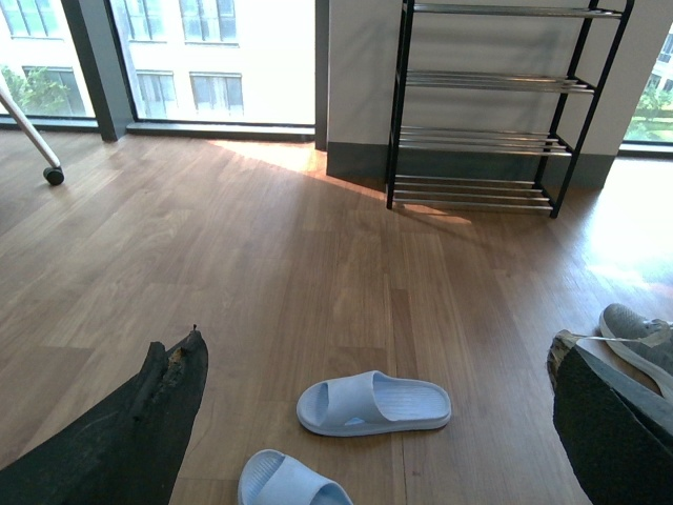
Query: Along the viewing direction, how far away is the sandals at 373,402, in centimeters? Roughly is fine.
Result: About 61 cm
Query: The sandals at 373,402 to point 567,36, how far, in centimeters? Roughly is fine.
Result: About 114 cm
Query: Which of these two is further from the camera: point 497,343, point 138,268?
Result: Point 138,268
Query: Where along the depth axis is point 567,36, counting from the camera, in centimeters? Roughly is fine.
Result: About 114 cm
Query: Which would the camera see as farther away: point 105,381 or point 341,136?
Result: Point 341,136
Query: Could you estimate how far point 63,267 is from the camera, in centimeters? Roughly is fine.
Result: About 96 cm
